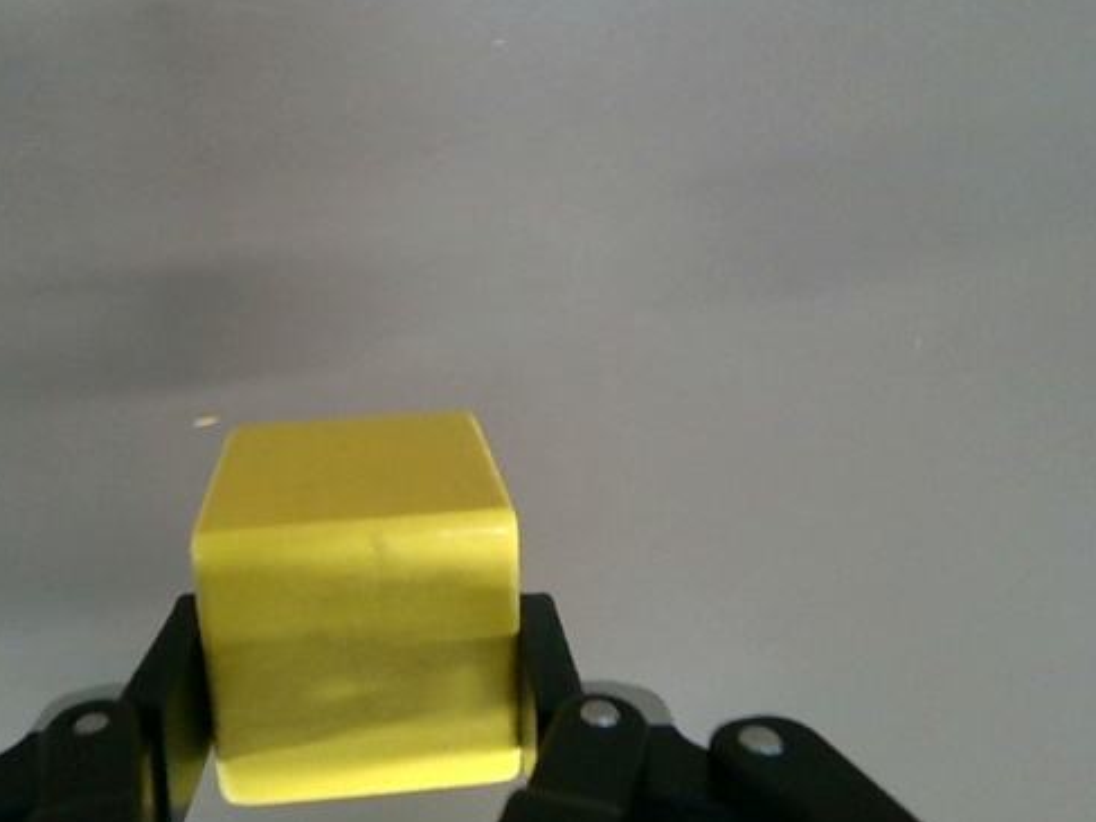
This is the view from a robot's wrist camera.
To pick up the block, how wide is it across (inches)? No need to be exact. Answer in JSON.
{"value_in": 2}

